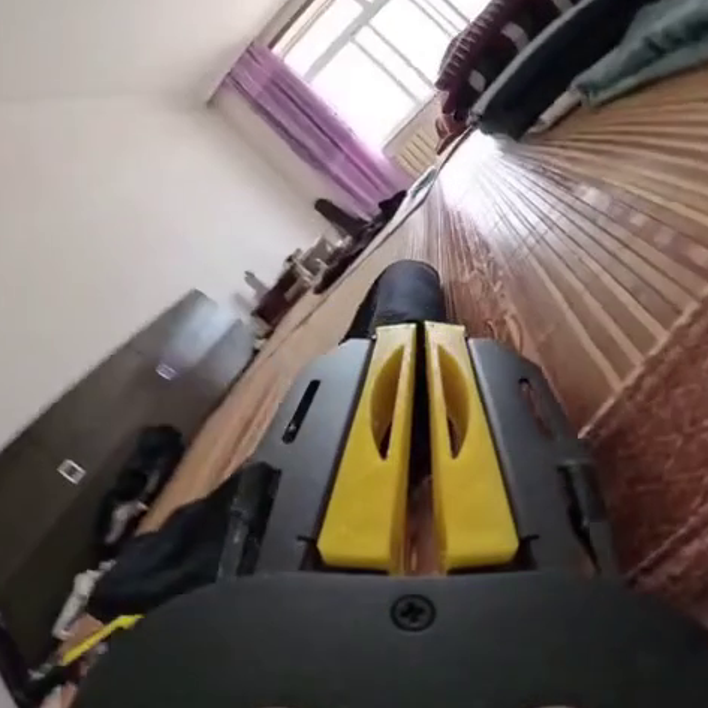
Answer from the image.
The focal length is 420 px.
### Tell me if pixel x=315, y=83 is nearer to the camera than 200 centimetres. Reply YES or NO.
NO

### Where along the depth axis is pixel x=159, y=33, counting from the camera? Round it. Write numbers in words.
two hundred eighty-three centimetres

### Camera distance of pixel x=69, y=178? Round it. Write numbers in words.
two hundred forty-six centimetres

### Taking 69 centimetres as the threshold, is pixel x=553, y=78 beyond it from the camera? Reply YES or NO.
NO

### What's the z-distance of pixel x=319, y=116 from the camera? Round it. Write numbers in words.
four hundred twenty centimetres

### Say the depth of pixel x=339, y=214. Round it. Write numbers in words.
four hundred sixty-three centimetres

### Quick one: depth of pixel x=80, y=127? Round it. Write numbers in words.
two hundred seventy-three centimetres

